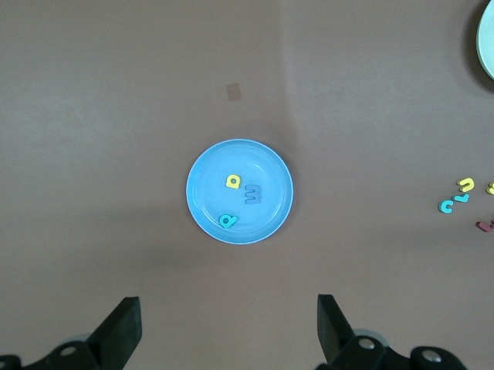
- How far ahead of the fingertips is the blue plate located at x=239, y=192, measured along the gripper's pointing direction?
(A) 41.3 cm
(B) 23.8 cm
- (A)
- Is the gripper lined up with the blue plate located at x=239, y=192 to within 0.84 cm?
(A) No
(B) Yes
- (A)
